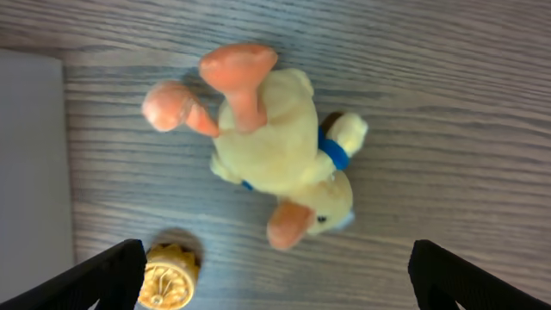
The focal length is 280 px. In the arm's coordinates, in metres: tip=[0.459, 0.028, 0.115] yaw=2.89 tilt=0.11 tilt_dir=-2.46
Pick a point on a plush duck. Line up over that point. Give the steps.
Plush duck: at (281, 155)
Going straight down, the gripper lands at: (265, 174)
Error right in the image ≈ 0.008 m
Error up in the image ≈ 0.011 m
Image right, in the arm's axes = (cos(yaw), sin(yaw)) = (cos(2.89), sin(2.89)) = (-0.969, 0.249)
Image up, in the arm's axes = (-sin(yaw), cos(yaw)) = (-0.249, -0.969)
Move = error right * image right + error up * image up = 0.008 * (-0.969, 0.249) + 0.011 * (-0.249, -0.969) = (-0.010, -0.009) m
New position = tip + move = (0.459, 0.028) + (-0.010, -0.009) = (0.449, 0.019) m
Length of the move = sqrt((-0.010)^2 + (-0.009)^2) = 0.013 m
Lined up to begin with (within 0.02 m)? 0.013 < 0.02, so yes
